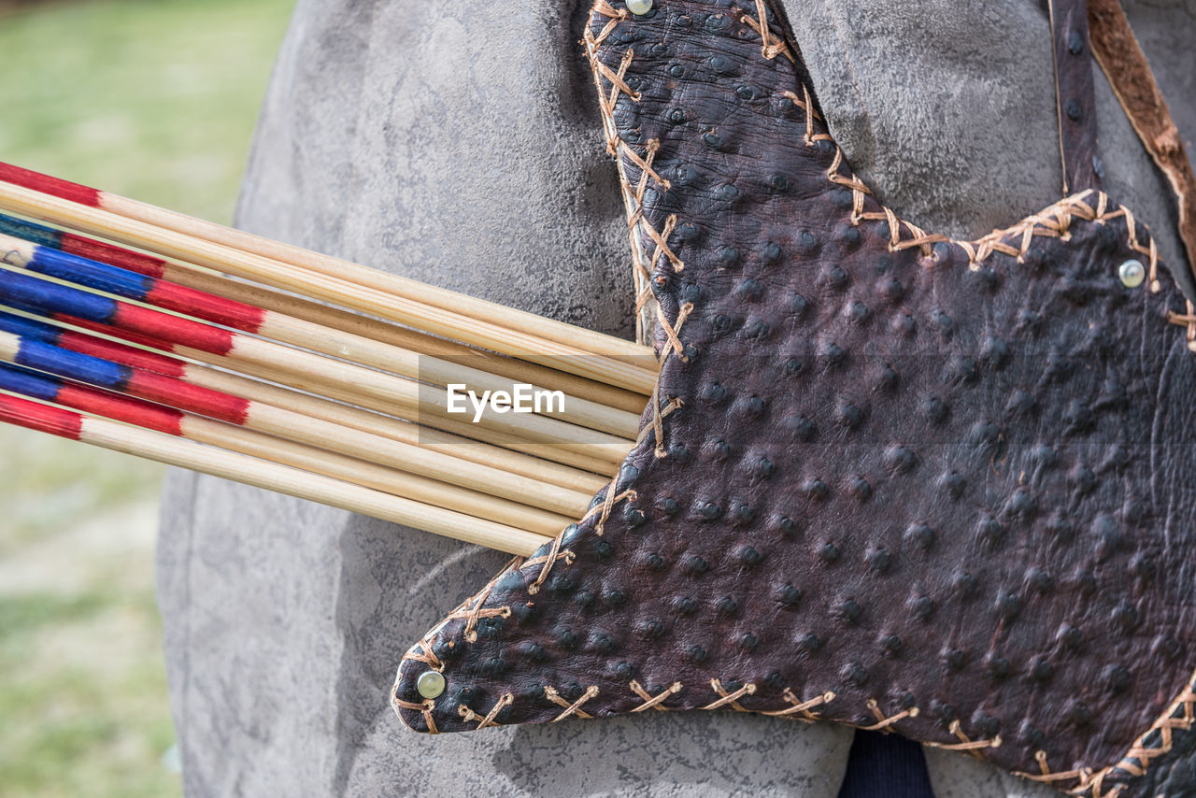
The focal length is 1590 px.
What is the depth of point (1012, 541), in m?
0.504
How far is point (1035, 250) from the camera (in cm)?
50.5
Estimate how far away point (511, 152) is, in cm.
51.1
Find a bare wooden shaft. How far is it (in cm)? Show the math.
Position in the image: (371, 280)
Opposite edges: (103, 204), (639, 352)
Size in pixels = sqrt((639 - 103)**2 + (352 - 204)**2) = 556 px
Actual size ~ 17.0 cm
Distance = focal length * actual size / size in pixels = 1590 * 17.0 / 556 = 48.6 cm
